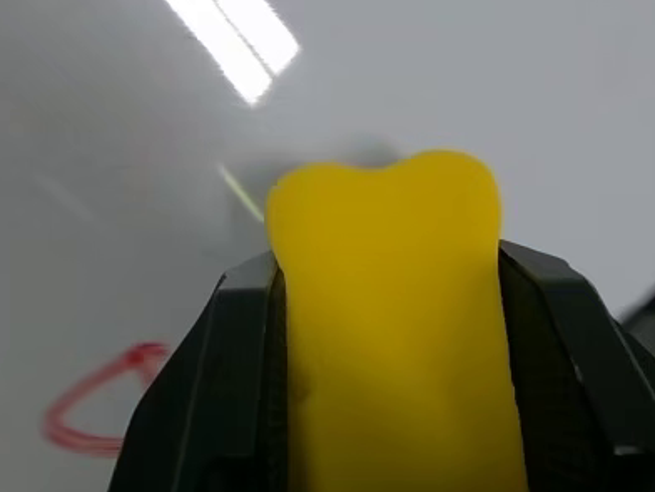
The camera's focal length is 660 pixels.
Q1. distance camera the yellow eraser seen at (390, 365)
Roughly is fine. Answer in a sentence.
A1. The depth is 0.08 metres.

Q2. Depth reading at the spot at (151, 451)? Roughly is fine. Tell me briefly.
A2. Around 0.06 metres.

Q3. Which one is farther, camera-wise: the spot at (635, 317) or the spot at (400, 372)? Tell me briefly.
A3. Farther: the spot at (635, 317)

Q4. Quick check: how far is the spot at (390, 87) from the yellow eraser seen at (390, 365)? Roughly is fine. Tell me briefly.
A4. Around 0.06 metres, point to point.

